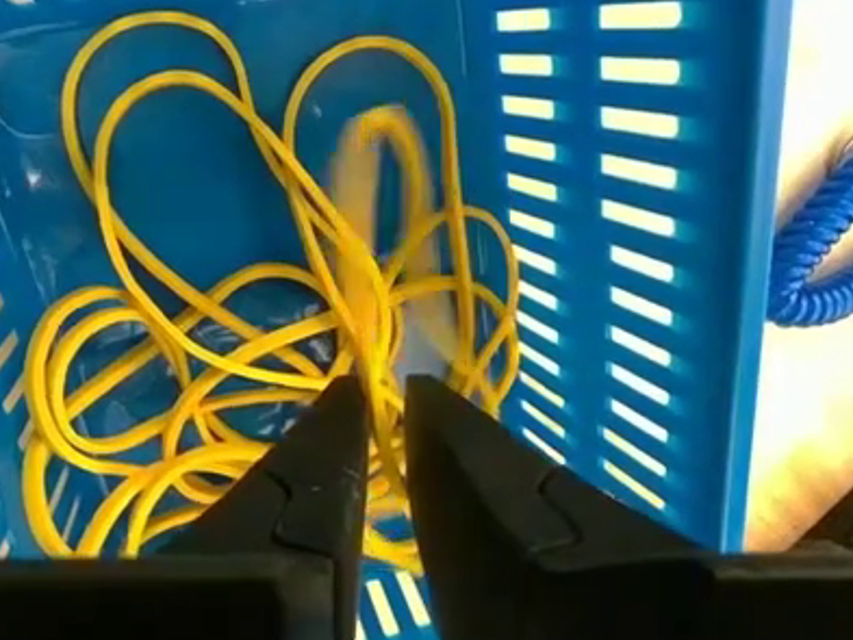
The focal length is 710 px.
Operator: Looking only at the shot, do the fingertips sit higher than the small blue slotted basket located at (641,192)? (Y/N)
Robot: N
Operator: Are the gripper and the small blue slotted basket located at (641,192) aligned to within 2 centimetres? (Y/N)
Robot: N
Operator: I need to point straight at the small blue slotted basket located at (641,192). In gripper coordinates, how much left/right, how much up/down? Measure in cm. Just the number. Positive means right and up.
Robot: [3.4, 3.3]
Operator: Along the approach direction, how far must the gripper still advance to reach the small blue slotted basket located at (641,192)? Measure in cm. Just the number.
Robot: 0.6
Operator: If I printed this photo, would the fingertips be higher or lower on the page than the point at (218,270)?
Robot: lower
